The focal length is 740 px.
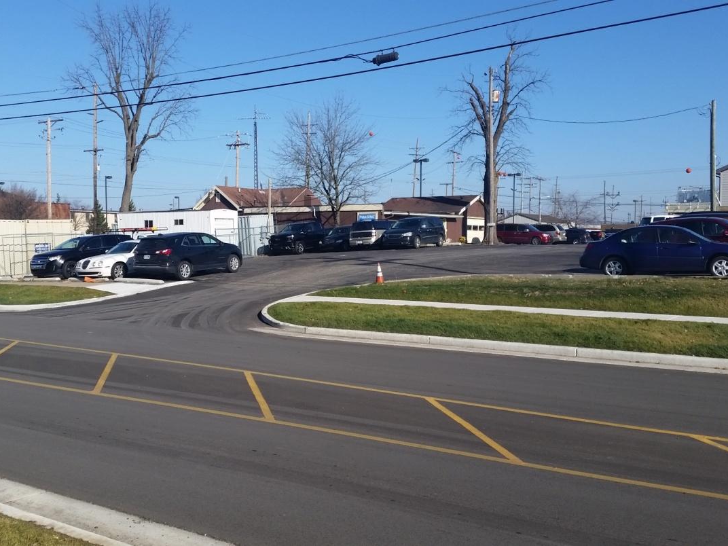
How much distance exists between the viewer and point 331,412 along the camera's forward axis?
9.16 metres

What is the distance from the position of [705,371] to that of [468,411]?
518cm

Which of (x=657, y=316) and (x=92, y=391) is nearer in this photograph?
(x=92, y=391)

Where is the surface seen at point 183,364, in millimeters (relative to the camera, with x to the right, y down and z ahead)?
(-3038, 1533, 12265)

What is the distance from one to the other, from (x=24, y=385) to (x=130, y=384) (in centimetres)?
163

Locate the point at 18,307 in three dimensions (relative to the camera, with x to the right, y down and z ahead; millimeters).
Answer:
(-10733, 1067, 22490)

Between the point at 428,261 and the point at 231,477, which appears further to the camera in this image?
the point at 428,261

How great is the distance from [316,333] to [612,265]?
9.81 meters

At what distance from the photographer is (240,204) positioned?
66.5 metres

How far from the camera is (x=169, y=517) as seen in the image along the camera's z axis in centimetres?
583

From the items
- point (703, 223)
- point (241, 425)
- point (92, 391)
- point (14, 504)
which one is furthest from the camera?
point (703, 223)

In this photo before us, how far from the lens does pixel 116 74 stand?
162ft

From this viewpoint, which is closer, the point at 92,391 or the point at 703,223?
the point at 92,391

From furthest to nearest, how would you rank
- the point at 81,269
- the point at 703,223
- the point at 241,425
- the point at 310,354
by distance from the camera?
the point at 81,269, the point at 703,223, the point at 310,354, the point at 241,425

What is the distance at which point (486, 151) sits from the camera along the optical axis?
49923 millimetres

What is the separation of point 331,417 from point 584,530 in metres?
3.92

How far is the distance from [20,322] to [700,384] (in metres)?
15.7

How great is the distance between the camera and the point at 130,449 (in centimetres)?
771

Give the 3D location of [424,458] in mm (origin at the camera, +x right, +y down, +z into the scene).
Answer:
(600, 1836, 7359)

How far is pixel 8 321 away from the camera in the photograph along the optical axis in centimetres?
1885

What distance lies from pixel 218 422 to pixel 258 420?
18.7 inches

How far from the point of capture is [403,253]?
111 ft

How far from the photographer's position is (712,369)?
40.7 ft
